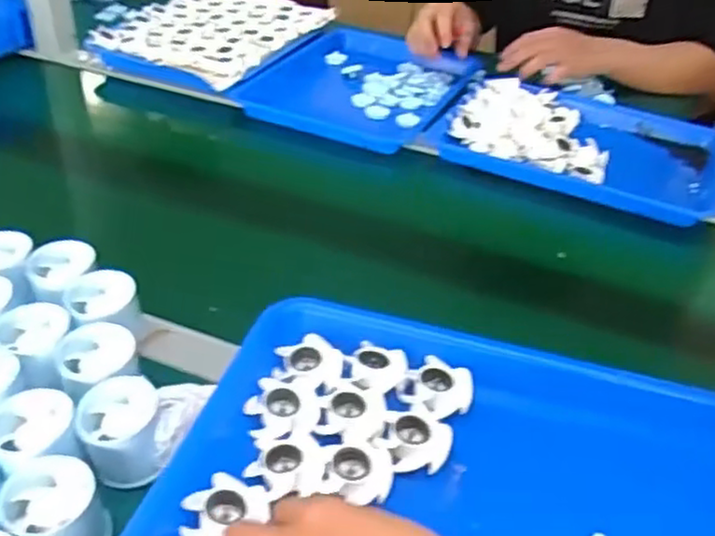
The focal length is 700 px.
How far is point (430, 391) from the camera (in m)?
0.444
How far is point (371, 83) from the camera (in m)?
0.986
